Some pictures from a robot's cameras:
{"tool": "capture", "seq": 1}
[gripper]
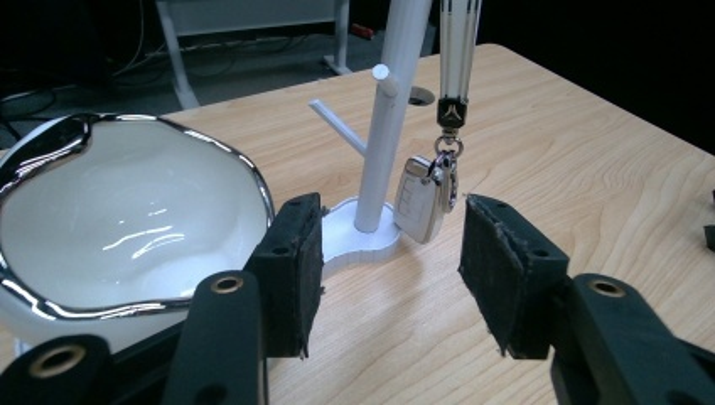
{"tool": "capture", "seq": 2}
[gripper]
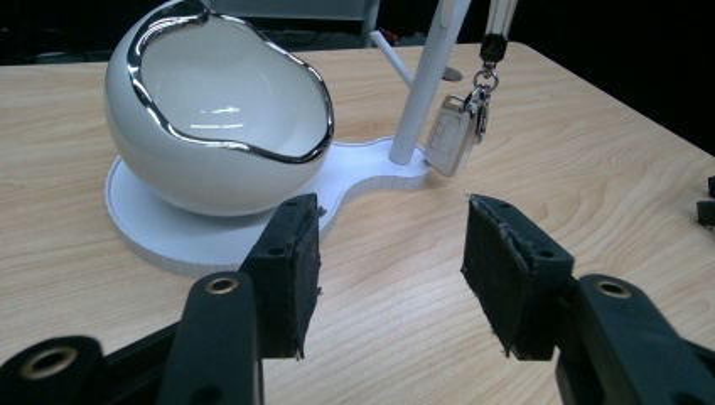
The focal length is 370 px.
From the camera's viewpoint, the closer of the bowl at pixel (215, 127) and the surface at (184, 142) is the surface at (184, 142).
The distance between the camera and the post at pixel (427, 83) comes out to 27.6cm.
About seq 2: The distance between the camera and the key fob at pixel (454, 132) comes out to 29.3cm.
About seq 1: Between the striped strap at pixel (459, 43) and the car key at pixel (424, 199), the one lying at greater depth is the car key.
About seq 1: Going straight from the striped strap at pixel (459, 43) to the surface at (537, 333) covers 15.2cm.
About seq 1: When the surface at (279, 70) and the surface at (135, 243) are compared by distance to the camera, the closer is the surface at (135, 243).
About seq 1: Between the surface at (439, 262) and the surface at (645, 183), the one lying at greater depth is the surface at (645, 183).
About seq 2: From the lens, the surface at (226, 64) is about 26.5cm away.
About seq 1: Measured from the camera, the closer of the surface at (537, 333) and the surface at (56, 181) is the surface at (537, 333).
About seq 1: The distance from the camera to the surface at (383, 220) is 30.1cm.
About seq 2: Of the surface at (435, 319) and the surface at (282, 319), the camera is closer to the surface at (282, 319).
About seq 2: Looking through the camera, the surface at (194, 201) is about 20.8cm away.
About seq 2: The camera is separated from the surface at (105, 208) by 25.3cm.
